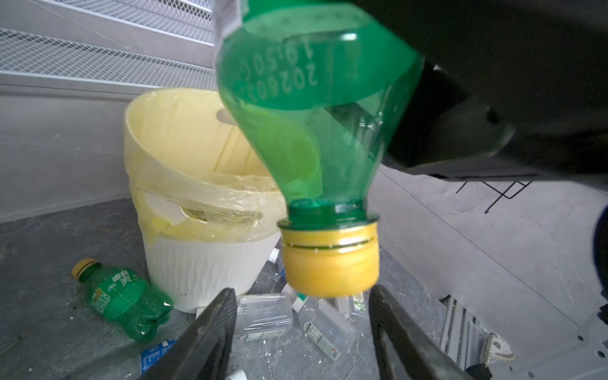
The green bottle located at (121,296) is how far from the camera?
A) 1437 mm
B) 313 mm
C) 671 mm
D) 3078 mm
B)

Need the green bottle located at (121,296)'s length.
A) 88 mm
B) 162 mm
B)

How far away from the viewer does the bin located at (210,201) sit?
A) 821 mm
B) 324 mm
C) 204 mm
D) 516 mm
C)

